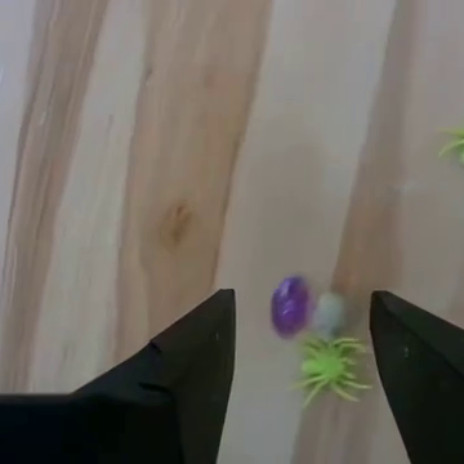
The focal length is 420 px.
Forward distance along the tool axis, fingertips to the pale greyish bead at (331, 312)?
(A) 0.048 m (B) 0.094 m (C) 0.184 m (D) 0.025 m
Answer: (A)
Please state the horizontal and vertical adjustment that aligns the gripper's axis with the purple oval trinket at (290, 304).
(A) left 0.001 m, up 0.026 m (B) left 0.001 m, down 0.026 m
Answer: (B)
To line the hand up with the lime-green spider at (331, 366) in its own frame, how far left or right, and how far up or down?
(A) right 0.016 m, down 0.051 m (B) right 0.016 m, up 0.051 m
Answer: (A)
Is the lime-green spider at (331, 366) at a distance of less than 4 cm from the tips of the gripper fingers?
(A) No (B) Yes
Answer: (A)
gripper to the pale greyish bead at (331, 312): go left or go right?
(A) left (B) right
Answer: (B)
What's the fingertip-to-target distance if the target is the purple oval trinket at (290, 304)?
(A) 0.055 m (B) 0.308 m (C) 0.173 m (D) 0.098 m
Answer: (A)
